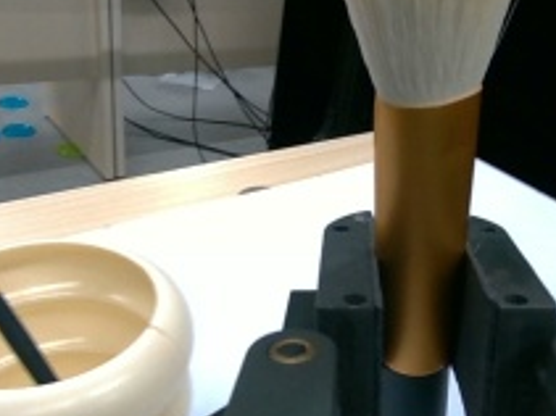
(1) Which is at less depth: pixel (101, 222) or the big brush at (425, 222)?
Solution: big brush at (425, 222)
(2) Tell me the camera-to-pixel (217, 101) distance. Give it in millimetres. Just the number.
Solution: 2148
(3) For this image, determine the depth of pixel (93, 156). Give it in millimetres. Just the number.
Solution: 1835
